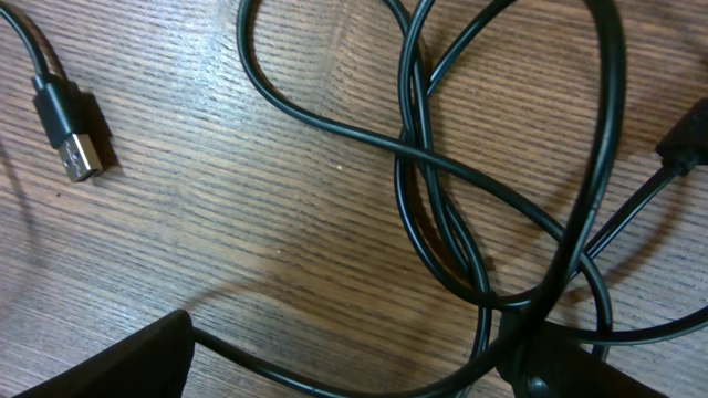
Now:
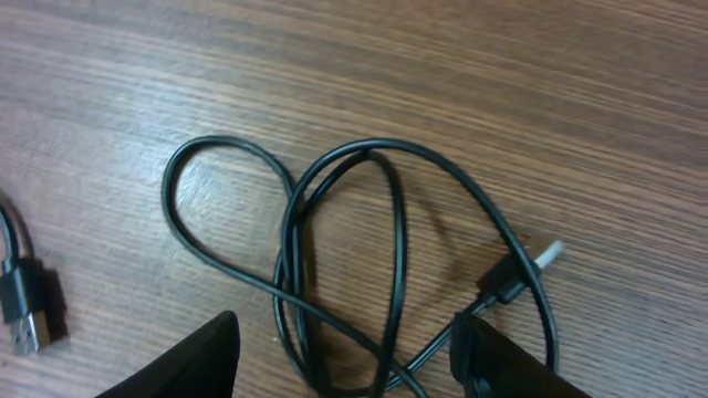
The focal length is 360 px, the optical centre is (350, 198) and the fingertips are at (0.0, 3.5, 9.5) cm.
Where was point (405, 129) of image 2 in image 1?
out of view
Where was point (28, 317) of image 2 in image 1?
[73, 139]
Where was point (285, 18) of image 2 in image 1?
out of view
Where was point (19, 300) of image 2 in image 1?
[59, 119]
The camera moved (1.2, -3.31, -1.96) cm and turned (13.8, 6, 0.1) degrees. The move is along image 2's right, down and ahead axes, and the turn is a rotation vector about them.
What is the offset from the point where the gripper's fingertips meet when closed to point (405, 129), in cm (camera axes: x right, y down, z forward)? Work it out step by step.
Same point in image 1: out of view, so can't triangulate
Estimated depth: about 13.7 cm
Right of the camera = (x - centre x) * depth / focal length = (405 - 350) * 13.7 / 360 = 2.1 cm
Down from the camera = (y - centre y) * depth / focal length = (129 - 198) * 13.7 / 360 = -2.6 cm
From the fingertips = (right, down, depth) - fingertips = (2.1, -2.6, 13.7) - (0.0, 3.5, 9.5) = (2.1, -6.1, 4.2) cm
Between the fingers? no
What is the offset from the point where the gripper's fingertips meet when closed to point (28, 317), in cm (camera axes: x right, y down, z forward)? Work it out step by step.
Same point in image 1: (73, 139)
Lens distortion: small
Corrected for the turn = (73, 139) rotated by (-13.8, -6, -0.1) degrees = (11, 226)
Shift in y = 226 - 317 = -91 px
Pixels from centre = 226 - 198 = 28 px
Depth = (focal length * move down - pixels from centre * move ahead) / shift = (360 * (-3.31) - 28 * (-1.96)) / (-91) = (-1191.6 - (-54.88)) / (-91) = -1136.72 / (-91) = 12.5 cm
Right of the camera = (x - centre x) * depth / focal length = (28 - 350) * 12.5 / 360 = -11.2 cm
Down from the camera = (y - centre y) * depth / focal length = (317 - 198) * 12.5 / 360 = 4.1 cm
From the fingertips = (right, down, depth) - fingertips = (-11.2, 4.1, 12.5) - (0.0, 3.5, 9.5) = (-11.2, 0.6, 3.0) cm
Between the fingers? no
